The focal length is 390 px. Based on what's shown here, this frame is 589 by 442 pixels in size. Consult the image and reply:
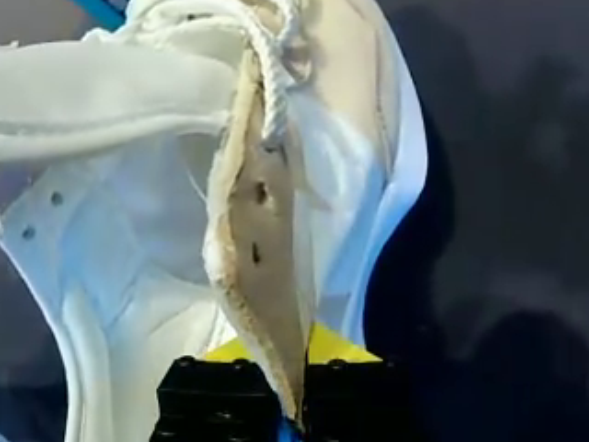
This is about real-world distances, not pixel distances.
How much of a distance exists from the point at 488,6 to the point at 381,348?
26.3 cm

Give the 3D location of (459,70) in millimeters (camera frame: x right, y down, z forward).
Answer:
(117, -103, 242)

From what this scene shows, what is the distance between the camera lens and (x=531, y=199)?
0.648ft

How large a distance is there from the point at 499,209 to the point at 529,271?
4.1 cm

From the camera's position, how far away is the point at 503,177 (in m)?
0.209

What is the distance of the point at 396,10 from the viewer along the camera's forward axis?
11.15 inches

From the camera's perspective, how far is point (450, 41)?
252mm

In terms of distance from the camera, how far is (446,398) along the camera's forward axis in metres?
0.187

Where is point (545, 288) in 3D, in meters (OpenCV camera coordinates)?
(0.138, 0.041, 0.180)

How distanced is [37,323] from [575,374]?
1.611 feet

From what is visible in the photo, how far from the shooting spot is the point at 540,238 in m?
0.189

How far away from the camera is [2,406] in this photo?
36.2 cm

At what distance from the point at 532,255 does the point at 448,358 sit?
7.4cm

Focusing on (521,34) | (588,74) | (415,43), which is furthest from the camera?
(415,43)

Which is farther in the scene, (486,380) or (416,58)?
(416,58)

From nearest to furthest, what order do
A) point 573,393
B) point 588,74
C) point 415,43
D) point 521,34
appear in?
point 573,393
point 588,74
point 521,34
point 415,43

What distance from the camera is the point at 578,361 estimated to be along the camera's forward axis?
0.159 meters

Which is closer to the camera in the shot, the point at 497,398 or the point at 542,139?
the point at 497,398

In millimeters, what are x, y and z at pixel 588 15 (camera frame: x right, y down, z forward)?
(227, -148, 202)

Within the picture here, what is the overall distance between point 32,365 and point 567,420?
49.2 centimetres

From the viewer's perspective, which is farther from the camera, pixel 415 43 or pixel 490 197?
pixel 415 43

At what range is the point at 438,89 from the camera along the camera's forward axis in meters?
0.245

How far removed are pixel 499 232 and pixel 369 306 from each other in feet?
0.288
